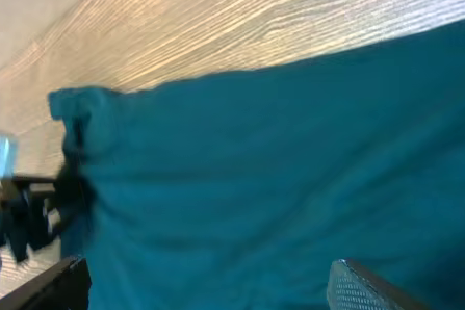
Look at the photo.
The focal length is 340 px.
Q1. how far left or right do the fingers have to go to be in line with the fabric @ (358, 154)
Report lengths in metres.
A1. Close to 0.095 m to the right.

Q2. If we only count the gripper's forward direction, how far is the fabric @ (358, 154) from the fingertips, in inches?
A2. About 4.9 in, forward only.

